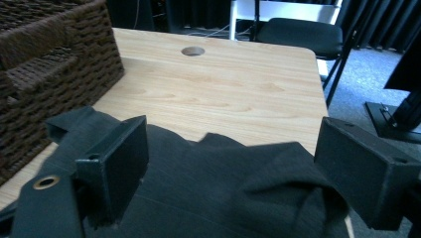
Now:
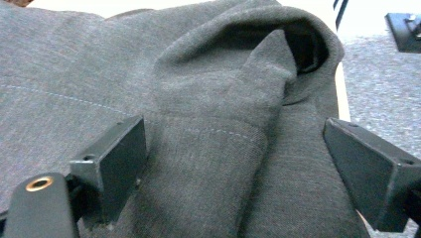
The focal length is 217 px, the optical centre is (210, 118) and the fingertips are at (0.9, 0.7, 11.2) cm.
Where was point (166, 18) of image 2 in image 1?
[235, 155]
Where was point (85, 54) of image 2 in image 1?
[182, 175]
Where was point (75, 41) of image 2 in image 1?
[173, 162]
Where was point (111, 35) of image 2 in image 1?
[198, 161]
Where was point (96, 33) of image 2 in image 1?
[187, 158]
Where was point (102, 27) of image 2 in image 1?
[191, 154]
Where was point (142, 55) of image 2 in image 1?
[220, 178]
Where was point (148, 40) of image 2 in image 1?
[224, 168]
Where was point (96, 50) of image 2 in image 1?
[188, 171]
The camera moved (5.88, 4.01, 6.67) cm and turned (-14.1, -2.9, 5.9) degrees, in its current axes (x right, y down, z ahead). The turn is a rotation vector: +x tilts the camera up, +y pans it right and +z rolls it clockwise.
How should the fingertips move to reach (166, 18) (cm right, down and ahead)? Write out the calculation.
In image 1: (235, 155)
Lens distortion: small
Without the rotation = (235, 155) rotated by (14.1, 2.9, -5.9) degrees = (247, 98)
Disparity in x = 247 − 166 = 81 px
Pixels from centre = 247 − 210 = 37 px
Depth = (focal length × move right − pixels from centre × move ahead) ÷ disparity = (217 × 5.88 − 37 × 6.67) ÷ 81 = (1275.96 − 246.79) ÷ 81 = 1029.17 ÷ 81 = 12.7 cm
Right of the camera = (x − centre x) × depth ÷ focal length = (166 − 210) × 12.7 ÷ 217 = -2.6 cm
Down from the camera = (y − centre y) × depth ÷ focal length = (18 − 118) × 12.7 ÷ 217 = -5.9 cm
From the fingertips = (right, down, depth) − fingertips = (-2.6, -5.9, 12.7) − (0.9, 0.7, 11.2) = (-3.5, -6.6, 1.5) cm
Between the fingers? no
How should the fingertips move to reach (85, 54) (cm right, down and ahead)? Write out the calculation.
In image 1: (182, 175)
Lens distortion: small
Without the rotation = (182, 175) rotated by (14.1, 2.9, -5.9) degrees = (197, 122)
Disparity in x = 197 − 85 = 112 px
Pixels from centre = 197 − 210 = -13 px
Depth = (focal length × move right − pixels from centre × move ahead) ÷ disparity = (217 × 5.88 − (-13) × 6.67) ÷ 112 = (1275.96 − (-86.71)) ÷ 112 = 1362.67 ÷ 112 = 12.2 cm
Right of the camera = (x − centre x) × depth ÷ focal length = (85 − 210) × 12.2 ÷ 217 = -7.0 cm
Down from the camera = (y − centre y) × depth ÷ focal length = (54 − 118) × 12.2 ÷ 217 = -3.6 cm
From the fingertips = (right, down, depth) − fingertips = (-7.0, -3.6, 12.2) − (0.9, 0.7, 11.2) = (-7.9, -4.3, 1.0) cm
Between the fingers? no
